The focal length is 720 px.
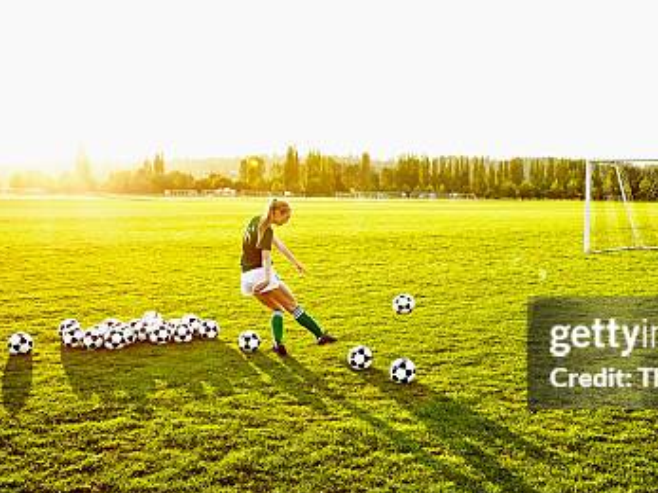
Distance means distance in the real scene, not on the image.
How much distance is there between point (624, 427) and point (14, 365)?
23.7ft

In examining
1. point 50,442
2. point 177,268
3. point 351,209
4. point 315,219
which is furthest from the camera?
point 351,209

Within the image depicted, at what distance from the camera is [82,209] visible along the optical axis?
201ft

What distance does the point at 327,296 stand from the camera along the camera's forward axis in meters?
14.2

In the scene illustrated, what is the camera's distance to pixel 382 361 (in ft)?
29.6

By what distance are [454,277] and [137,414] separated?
10.4 meters

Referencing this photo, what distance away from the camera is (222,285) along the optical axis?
16.2m

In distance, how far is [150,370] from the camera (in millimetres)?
8972

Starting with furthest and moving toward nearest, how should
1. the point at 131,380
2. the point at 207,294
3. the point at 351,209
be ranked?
the point at 351,209
the point at 207,294
the point at 131,380

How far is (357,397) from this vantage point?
7554mm

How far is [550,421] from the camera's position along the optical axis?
6608 millimetres

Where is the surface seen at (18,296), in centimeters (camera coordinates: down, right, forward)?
(97, -599, 1501)

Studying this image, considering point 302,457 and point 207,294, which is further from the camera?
point 207,294

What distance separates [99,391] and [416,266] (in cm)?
1168

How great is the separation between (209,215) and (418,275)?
35060 millimetres

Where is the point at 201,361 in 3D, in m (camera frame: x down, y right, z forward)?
(1.44, -1.56, 9.37)

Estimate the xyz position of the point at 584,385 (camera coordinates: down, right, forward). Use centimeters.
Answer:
(156, 285, 777)

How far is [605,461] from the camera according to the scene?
5622mm

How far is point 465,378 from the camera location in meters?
8.11

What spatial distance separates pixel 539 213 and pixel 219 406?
4936cm

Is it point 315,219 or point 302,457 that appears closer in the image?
point 302,457

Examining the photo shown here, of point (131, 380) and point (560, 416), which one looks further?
point (131, 380)

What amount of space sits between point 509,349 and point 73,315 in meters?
7.60
